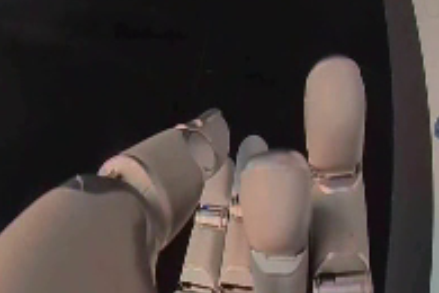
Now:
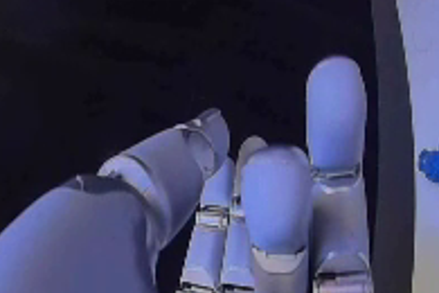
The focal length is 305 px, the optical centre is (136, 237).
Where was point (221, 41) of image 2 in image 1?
[227, 18]
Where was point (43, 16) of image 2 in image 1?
[46, 6]
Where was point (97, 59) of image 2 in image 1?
[102, 44]
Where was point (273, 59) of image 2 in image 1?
[281, 33]
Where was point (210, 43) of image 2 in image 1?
[216, 21]
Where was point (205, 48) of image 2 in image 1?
[211, 25]
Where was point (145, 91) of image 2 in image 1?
[152, 73]
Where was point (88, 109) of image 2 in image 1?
[95, 95]
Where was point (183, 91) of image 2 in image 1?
[190, 70]
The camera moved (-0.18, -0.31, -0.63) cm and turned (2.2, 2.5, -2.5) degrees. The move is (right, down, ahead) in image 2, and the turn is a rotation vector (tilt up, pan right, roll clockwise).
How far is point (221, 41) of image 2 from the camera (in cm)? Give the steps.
Match in image 1: (227, 18)
Lens distortion: too large to triangulate
Estimated depth ≈ 66.2 cm
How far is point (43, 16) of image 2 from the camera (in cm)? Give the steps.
Match in image 1: (46, 6)
Lens distortion: too large to triangulate
Estimated depth ≈ 83.4 cm
